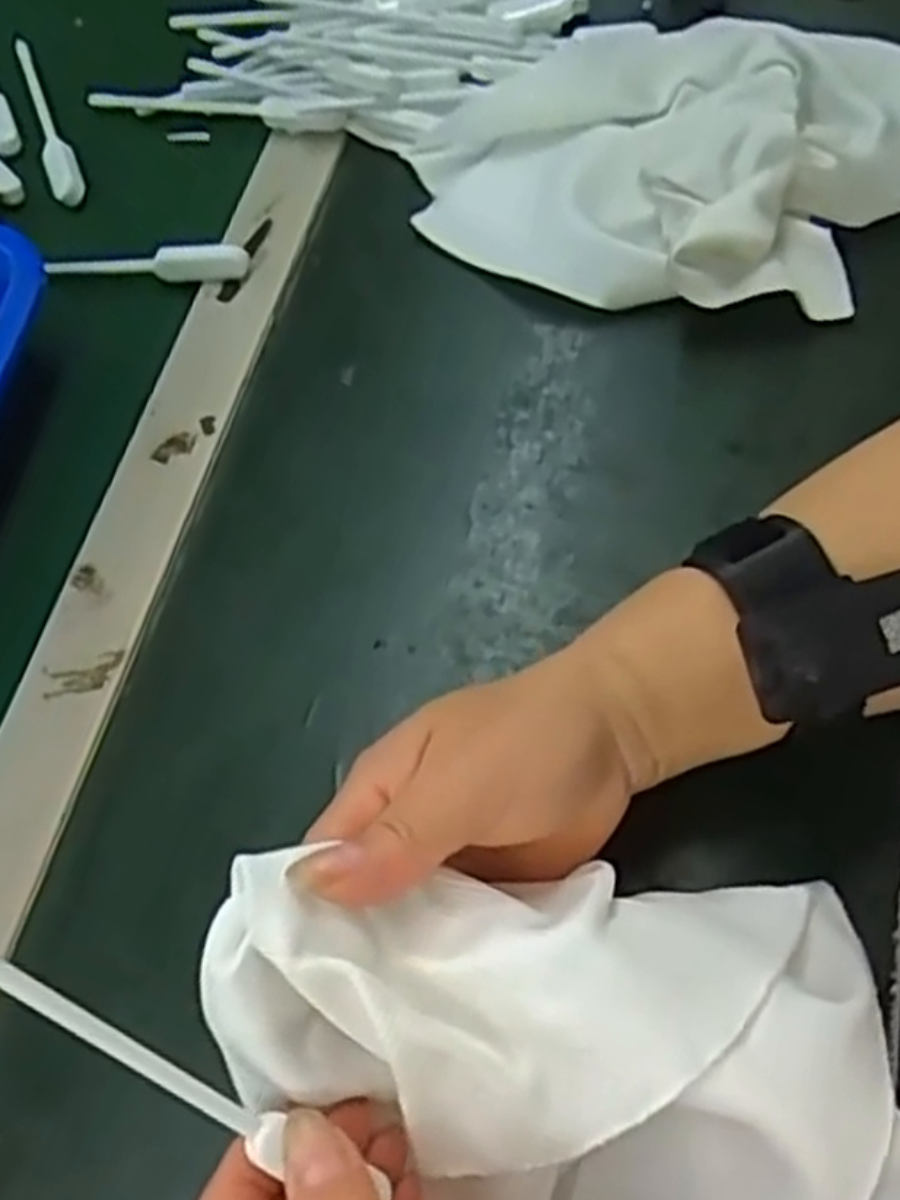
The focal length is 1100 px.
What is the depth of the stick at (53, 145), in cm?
58.4
